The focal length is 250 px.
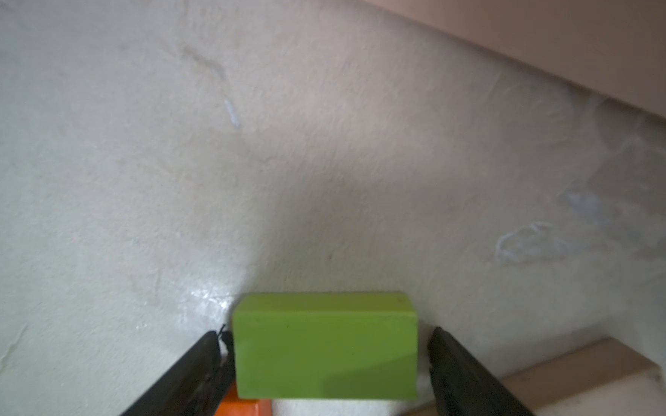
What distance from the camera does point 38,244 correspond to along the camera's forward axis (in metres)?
0.10

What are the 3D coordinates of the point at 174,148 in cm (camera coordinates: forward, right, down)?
(9.3, -5.9, -2.1)

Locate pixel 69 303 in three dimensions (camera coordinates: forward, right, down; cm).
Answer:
(10.2, -10.9, 3.7)

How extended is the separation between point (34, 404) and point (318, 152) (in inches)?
6.32

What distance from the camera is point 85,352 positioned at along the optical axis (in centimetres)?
10.4

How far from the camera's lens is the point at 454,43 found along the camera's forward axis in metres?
0.09

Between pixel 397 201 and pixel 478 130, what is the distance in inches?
1.39

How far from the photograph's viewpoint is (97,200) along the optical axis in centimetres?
9.6

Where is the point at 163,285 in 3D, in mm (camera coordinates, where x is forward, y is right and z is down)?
(100, -68, 29)

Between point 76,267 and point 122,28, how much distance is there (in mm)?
88

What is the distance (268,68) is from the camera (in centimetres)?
8.9

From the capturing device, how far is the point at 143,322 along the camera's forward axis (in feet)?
0.33

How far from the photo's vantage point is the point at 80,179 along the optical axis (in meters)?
0.10

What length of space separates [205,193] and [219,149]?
0.054 ft

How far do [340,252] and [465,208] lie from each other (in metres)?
0.05

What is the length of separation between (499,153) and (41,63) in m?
0.17

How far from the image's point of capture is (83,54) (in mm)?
90

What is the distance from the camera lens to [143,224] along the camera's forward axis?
9.7 cm
